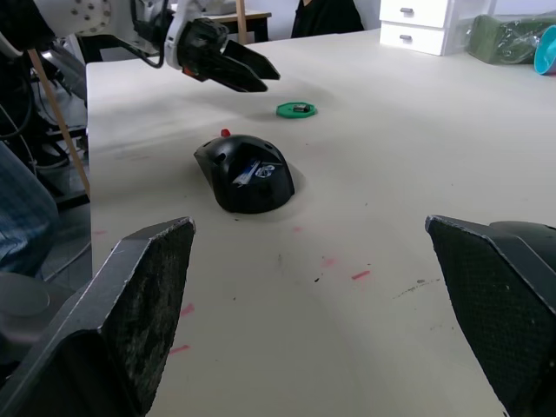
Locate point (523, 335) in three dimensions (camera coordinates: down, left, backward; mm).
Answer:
(25, -47, -63)

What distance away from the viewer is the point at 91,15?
1.100 ft

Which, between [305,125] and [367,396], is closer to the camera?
[367,396]

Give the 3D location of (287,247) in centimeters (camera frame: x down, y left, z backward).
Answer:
(2.7, -0.7, -21.1)

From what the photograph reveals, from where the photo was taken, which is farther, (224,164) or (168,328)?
(224,164)

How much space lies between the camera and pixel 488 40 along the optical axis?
559 mm

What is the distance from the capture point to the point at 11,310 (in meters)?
0.321

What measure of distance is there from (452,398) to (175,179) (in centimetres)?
24.3

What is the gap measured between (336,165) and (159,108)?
0.901 ft

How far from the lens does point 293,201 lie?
25.3cm

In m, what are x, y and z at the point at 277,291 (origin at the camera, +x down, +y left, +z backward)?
(0.047, -0.001, -0.181)

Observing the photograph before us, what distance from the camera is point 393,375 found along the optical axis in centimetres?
13.8

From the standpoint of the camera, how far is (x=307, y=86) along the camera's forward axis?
49.4 cm

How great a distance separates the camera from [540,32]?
20.13 inches

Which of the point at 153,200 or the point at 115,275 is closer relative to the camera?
the point at 115,275

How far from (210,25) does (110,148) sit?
0.538 ft

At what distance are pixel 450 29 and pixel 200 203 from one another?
0.598m

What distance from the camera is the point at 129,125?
39.9 cm

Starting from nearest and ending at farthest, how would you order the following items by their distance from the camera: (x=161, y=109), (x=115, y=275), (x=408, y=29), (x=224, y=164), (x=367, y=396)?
(x=115, y=275) < (x=367, y=396) < (x=224, y=164) < (x=161, y=109) < (x=408, y=29)

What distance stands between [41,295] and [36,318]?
0.030 meters

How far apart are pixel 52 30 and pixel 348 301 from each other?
38.2 centimetres

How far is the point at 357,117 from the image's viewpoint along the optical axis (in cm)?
38.5

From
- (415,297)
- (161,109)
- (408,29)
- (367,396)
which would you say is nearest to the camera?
(367,396)
